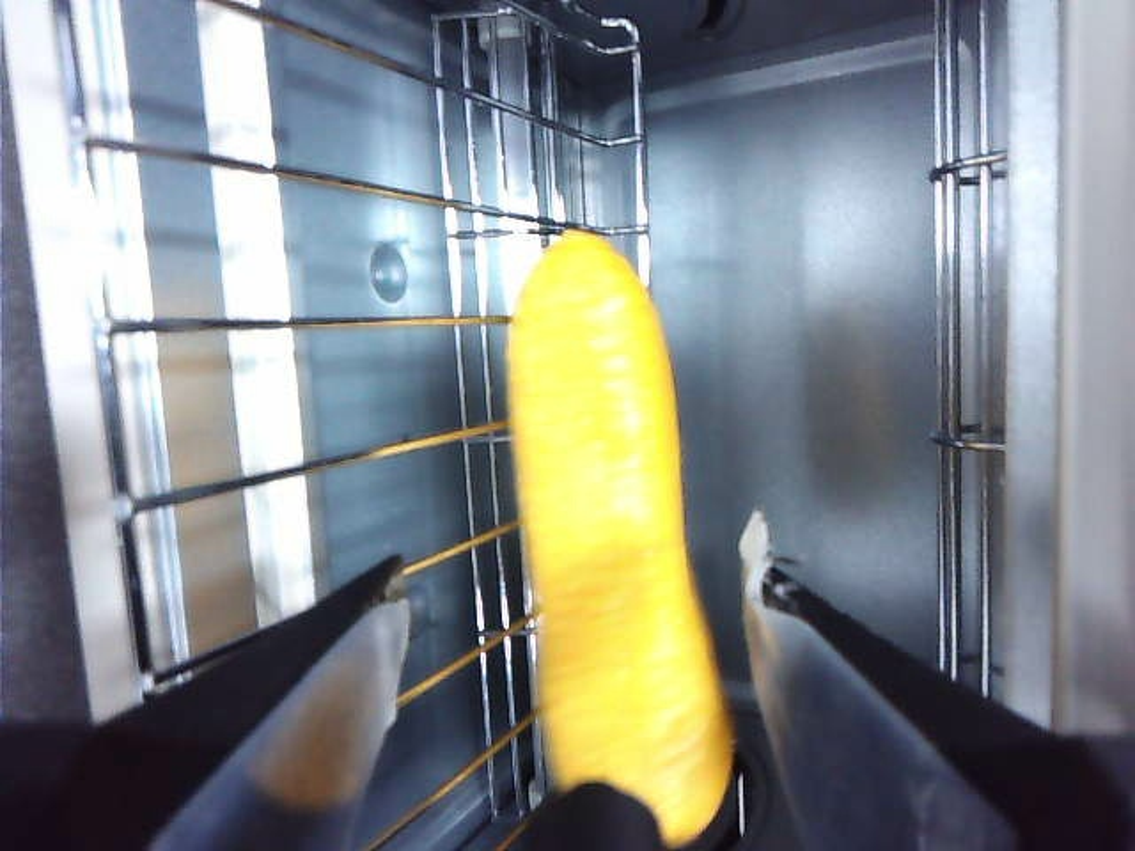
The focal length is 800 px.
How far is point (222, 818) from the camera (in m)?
0.073
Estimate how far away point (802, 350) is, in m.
0.329
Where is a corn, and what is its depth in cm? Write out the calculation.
Position in the image: (612, 566)
Edges: (555, 241), (649, 806)
Apparent span = √((649 - 555)² + (806 - 241)²) = 573 px
True span ≈ 9.3 cm
Depth = focal length × true span / apparent span = 800 × 9.3 / 573 = 13.0 cm
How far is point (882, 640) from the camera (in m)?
0.100
